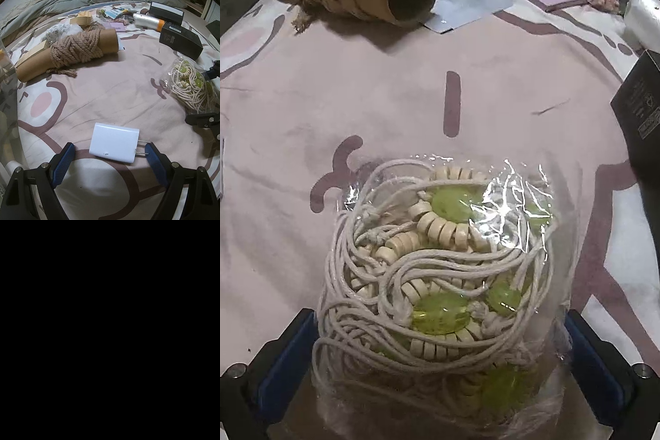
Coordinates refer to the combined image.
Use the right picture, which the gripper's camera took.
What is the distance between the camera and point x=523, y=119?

Roughly 11.4 cm from the viewpoint.

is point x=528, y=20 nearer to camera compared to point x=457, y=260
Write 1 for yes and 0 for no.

0

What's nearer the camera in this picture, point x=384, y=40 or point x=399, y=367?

That would be point x=399, y=367.

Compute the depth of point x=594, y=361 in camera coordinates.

6.9 cm from the camera.

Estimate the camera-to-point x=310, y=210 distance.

10.8 cm or so.

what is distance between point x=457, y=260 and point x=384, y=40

Close to 12.9 cm.

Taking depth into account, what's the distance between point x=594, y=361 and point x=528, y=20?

Best guess: 18.1 cm.

